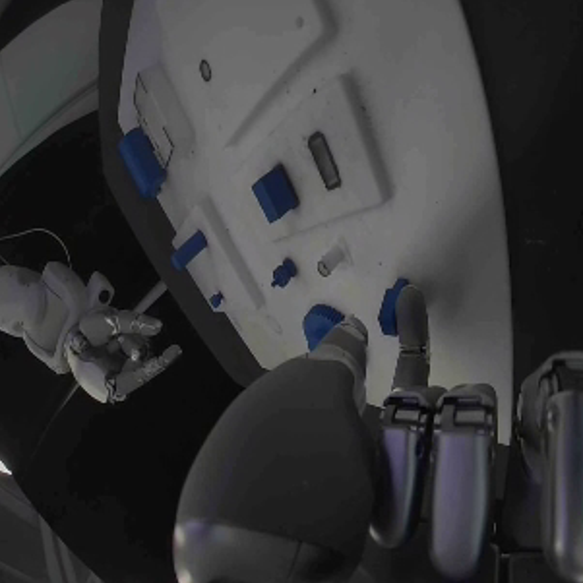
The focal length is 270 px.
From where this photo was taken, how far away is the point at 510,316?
9.8 cm
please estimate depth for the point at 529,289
9.0 cm
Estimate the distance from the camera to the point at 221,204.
24.4 cm
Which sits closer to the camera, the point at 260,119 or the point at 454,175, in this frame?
the point at 454,175
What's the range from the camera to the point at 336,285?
18.6 cm
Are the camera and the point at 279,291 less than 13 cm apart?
no
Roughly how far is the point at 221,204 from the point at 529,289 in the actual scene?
24.1 cm
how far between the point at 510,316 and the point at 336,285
11.6 cm
